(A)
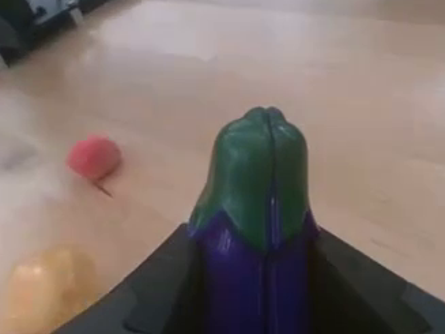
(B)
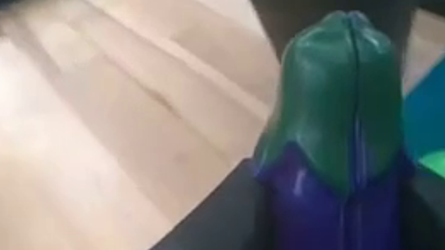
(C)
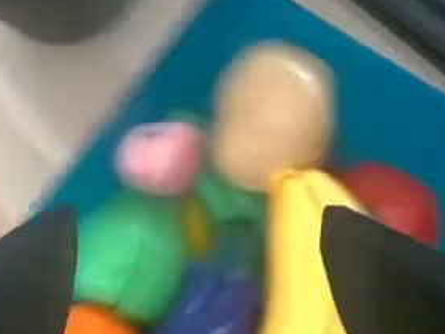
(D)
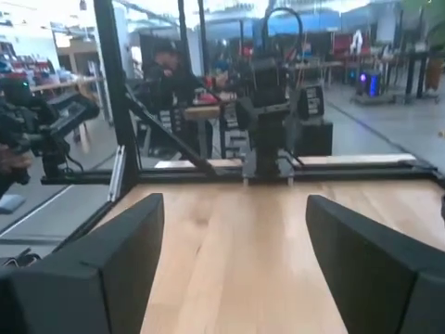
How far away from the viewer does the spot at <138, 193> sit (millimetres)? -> 748 mm.
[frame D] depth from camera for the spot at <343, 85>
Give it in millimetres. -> 4751 mm.
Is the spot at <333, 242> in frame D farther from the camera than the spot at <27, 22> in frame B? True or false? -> False.
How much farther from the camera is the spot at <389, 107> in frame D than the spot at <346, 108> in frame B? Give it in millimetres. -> 5290 mm.
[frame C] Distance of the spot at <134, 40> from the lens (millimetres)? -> 254 mm.
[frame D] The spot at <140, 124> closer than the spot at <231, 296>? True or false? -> False.
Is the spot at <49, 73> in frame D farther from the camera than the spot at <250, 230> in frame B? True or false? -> True.
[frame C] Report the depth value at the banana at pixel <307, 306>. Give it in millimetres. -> 175 mm.
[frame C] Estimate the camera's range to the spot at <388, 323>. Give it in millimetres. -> 87 mm.
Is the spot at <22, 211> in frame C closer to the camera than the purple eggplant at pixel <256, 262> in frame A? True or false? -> False.
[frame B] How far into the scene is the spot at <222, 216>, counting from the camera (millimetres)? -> 77 mm.
